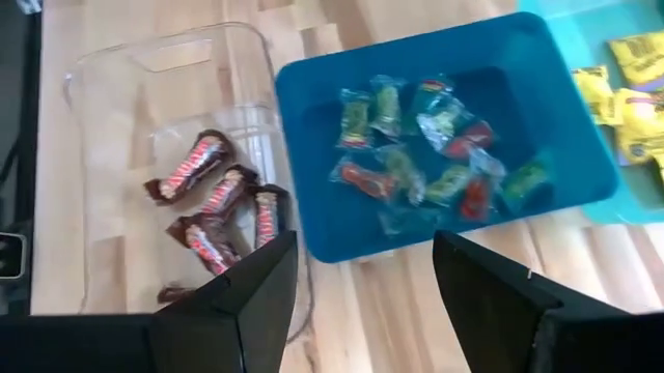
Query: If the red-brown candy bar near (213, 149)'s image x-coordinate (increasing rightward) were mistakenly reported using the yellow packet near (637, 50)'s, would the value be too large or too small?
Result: too large
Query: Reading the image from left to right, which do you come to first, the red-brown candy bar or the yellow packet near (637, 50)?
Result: the red-brown candy bar
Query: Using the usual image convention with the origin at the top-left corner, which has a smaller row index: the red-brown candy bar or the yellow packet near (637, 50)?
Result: the yellow packet
